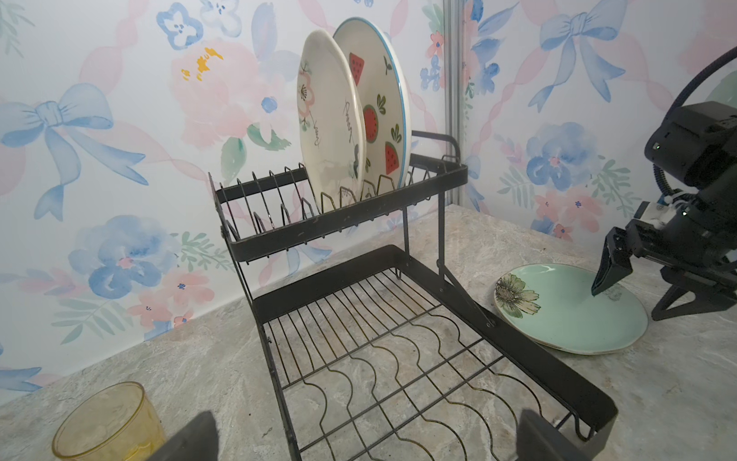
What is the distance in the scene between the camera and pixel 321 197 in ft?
1.383

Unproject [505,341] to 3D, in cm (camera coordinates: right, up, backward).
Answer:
(17.7, -13.5, -38.4)

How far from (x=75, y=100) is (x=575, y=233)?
948 mm

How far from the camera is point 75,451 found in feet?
0.978

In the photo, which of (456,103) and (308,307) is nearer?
(308,307)

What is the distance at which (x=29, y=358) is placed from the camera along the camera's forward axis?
49.7 centimetres

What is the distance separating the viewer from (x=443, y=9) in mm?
769

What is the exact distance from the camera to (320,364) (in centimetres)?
42.7

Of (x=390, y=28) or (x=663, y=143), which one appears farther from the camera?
(x=390, y=28)

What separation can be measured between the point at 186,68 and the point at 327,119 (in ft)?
1.049

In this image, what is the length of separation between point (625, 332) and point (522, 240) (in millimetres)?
287

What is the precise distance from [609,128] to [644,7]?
6.63 inches

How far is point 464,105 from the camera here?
2.750 ft

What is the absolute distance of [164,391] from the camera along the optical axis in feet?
1.469

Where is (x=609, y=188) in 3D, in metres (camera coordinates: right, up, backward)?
(0.473, 0.074, -0.604)

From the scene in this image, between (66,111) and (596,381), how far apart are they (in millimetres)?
815

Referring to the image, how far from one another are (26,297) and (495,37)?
1.001m

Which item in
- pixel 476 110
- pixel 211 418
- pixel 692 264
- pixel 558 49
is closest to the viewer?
pixel 211 418

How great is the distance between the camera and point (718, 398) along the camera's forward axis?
0.328m

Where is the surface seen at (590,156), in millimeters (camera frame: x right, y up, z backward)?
(441, 134, -614)

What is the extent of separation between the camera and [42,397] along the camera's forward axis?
470 mm

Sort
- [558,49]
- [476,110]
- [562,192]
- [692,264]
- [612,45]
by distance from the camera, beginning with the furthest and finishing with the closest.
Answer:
1. [476,110]
2. [562,192]
3. [558,49]
4. [612,45]
5. [692,264]

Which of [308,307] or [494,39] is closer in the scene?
[308,307]
